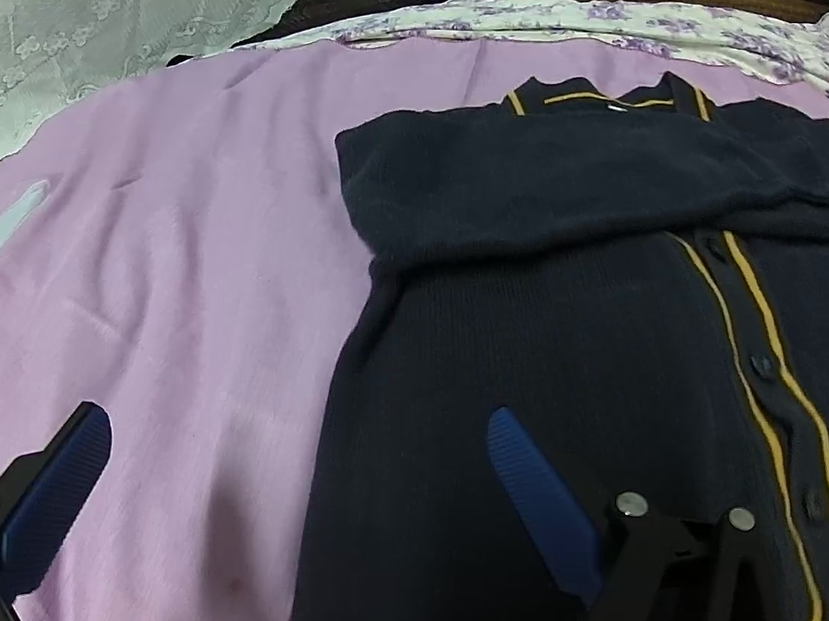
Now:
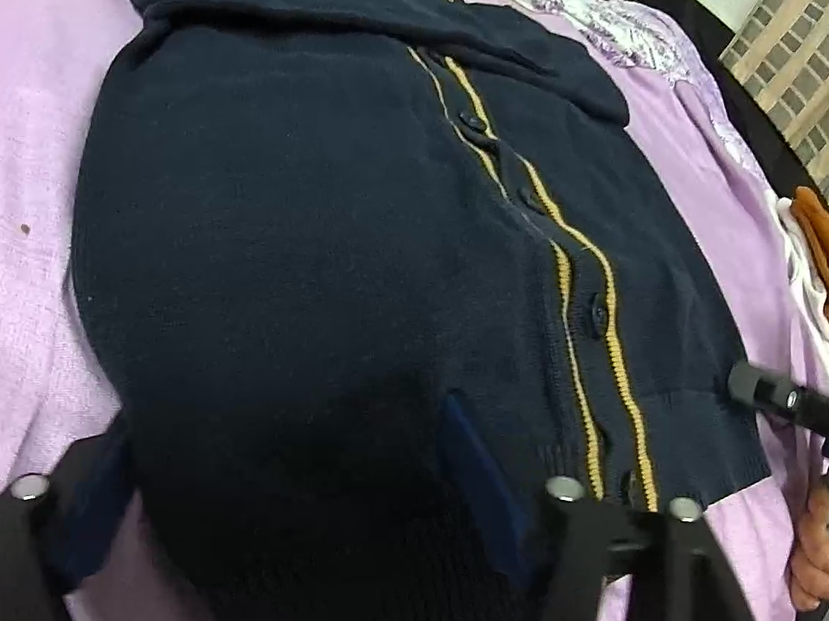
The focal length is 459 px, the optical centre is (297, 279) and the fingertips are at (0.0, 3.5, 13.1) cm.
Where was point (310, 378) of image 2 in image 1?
out of view
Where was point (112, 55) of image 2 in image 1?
[339, 344]
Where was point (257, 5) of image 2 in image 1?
[502, 238]
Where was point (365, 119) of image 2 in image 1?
[642, 417]
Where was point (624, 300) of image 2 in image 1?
out of view
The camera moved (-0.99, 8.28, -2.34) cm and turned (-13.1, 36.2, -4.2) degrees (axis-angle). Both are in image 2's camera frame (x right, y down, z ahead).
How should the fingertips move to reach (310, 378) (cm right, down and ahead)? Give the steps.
In image 1: out of view, so can't triangulate
Depth by eye ≈ 11.3 cm
Right of the camera = (x − centre x) × depth / focal length = (310 − 297) × 11.3 / 459 = 0.3 cm
Down from the camera = (y − centre y) × depth / focal length = (378 − 279) × 11.3 / 459 = 2.4 cm
Offset = (right, down, depth) − fingertips = (0.3, 2.4, 11.3) − (0.0, 3.5, 13.1) = (0.3, -1.1, -1.8) cm
If I closed now, would that point be between the fingertips? maybe
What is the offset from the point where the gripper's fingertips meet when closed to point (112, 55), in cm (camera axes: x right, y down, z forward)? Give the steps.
In image 1: (339, 344)
Lens distortion: too large to triangulate
Depth by eye ≈ 17.9 cm
Right of the camera ≈ -8.5 cm
Down from the camera ≈ -10.3 cm
Offset = (right, down, depth) − fingertips = (-8.5, -10.3, 17.9) − (0.0, 3.5, 13.1) = (-8.5, -13.8, 4.8) cm
If I closed now, would that point be between the fingertips? no
